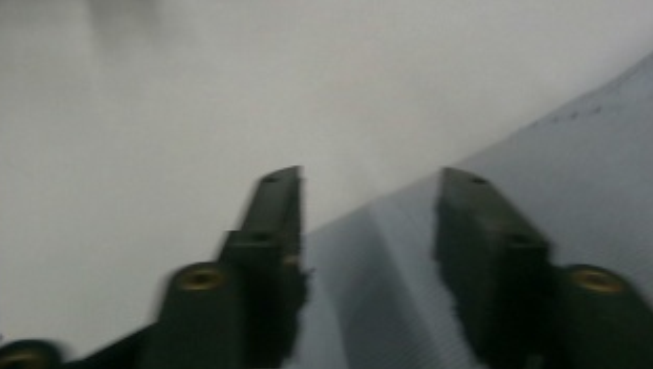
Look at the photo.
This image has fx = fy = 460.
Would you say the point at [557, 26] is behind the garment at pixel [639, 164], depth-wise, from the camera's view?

Yes.

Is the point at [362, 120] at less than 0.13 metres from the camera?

No.

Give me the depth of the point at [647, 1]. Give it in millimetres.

Somewhere near 199 millimetres.

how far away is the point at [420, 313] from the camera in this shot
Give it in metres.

Close to 0.128 metres.

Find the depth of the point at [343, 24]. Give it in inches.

It's roughly 8.8 inches from the lens.

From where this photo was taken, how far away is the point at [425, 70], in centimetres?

Looks like 20.1 centimetres.

